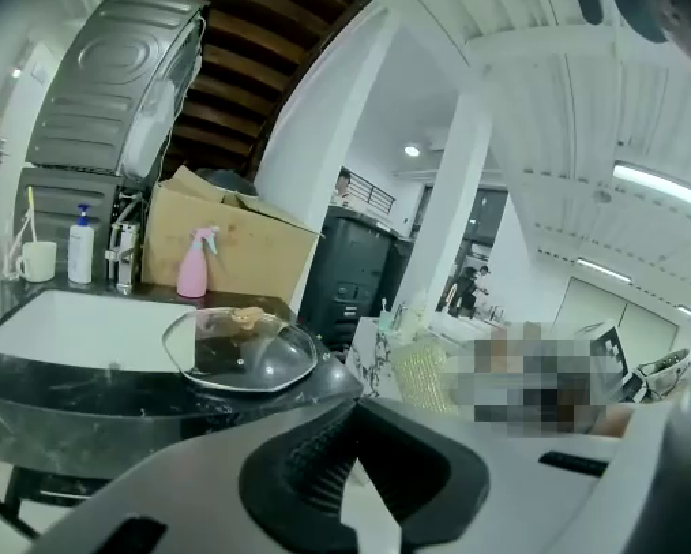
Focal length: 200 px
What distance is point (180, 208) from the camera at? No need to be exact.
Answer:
approx. 19 inches
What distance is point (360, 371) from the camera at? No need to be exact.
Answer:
approx. 38 inches
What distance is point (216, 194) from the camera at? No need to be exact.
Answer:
approx. 37 inches
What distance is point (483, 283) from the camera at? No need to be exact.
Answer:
approx. 194 inches
